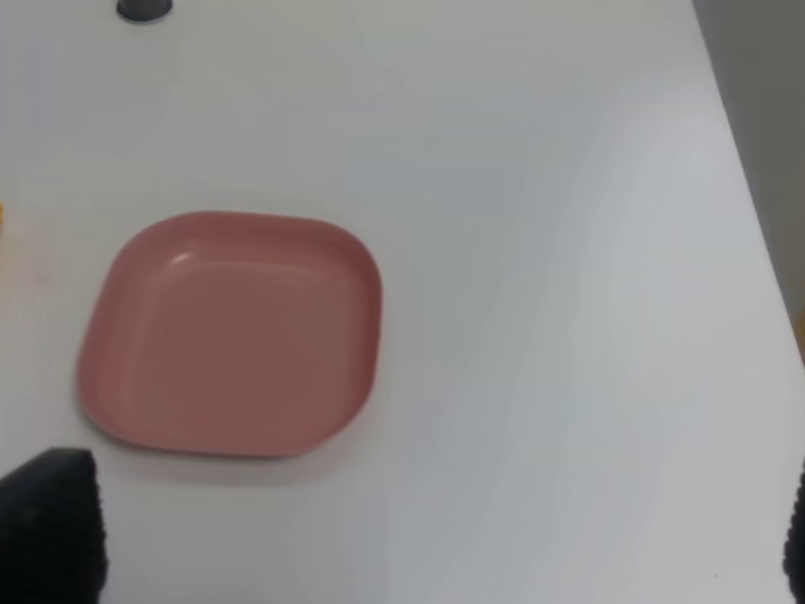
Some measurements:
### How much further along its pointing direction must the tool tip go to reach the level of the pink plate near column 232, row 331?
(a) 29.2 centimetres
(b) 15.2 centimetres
(a)

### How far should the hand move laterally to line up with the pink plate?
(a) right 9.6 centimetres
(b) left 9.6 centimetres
(b)

